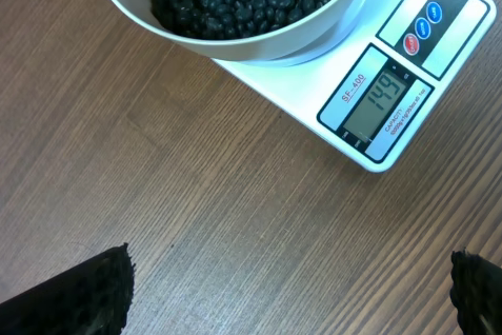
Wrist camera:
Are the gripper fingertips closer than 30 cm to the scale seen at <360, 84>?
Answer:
Yes
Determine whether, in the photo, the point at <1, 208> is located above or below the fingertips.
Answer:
Above
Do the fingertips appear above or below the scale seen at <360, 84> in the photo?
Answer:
Below
